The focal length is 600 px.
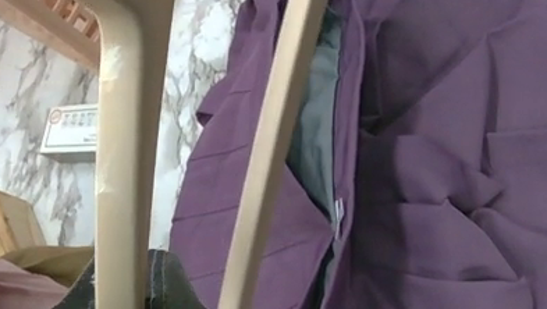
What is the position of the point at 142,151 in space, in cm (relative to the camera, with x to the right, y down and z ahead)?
(-2.0, -0.1, 8.8)

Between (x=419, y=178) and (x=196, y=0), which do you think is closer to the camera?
(x=419, y=178)

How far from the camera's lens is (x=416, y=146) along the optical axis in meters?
0.425

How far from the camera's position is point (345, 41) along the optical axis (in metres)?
0.432

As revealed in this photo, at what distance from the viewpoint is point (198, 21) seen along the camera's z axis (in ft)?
2.090

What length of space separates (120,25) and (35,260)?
507 mm

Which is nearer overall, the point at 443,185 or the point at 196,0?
the point at 443,185

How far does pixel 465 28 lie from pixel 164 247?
1.021 feet

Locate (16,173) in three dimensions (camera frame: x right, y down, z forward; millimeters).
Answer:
(-306, 22, 678)

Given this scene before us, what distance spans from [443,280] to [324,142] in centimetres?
11.7

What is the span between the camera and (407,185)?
422mm

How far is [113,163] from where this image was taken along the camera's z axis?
87 mm

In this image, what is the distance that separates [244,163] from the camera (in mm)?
457

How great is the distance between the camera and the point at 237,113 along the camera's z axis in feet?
1.514

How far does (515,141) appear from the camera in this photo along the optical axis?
455mm

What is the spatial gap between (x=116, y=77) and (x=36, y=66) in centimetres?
70.8

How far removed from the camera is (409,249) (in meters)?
0.425

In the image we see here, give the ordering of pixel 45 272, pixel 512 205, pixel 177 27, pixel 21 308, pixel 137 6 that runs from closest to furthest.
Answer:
1. pixel 137 6
2. pixel 21 308
3. pixel 512 205
4. pixel 45 272
5. pixel 177 27

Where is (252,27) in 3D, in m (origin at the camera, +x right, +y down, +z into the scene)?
(-0.021, -0.116, 0.563)

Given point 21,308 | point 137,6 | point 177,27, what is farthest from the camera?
point 177,27

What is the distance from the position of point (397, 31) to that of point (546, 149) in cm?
13.3

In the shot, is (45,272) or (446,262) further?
(45,272)

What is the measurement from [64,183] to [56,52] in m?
0.181
